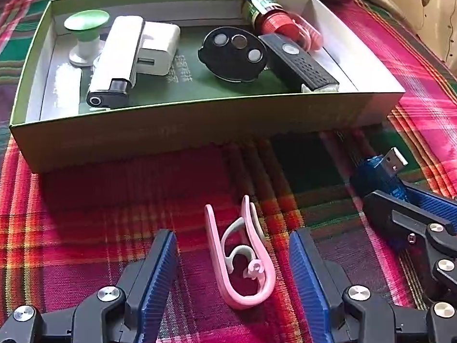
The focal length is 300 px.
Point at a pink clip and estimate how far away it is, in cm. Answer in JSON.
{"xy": [259, 268], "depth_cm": 11.5}
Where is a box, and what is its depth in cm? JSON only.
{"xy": [181, 109], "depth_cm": 13.1}
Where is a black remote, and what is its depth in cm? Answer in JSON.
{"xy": [291, 63], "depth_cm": 19.3}
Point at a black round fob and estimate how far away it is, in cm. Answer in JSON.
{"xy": [232, 52], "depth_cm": 19.1}
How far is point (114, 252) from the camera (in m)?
0.121
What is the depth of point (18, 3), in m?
0.242
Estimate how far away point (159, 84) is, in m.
0.185
